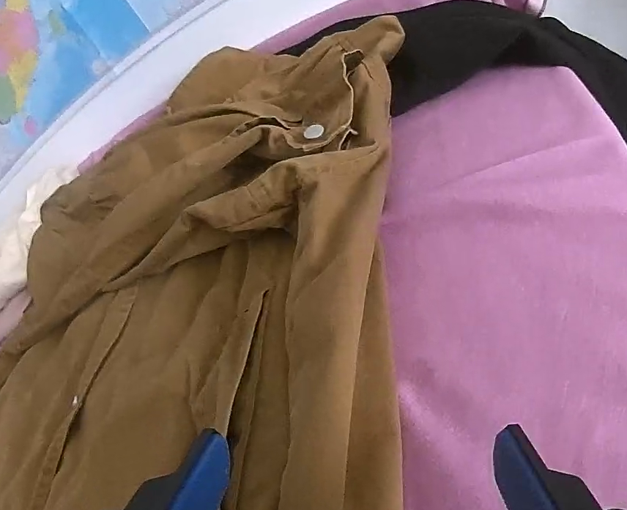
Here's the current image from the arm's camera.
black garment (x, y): <505, 44>
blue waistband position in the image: blue waistband not visible
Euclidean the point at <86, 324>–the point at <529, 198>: 346 millimeters
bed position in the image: <542, 322>
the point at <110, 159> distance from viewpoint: 420 millimeters
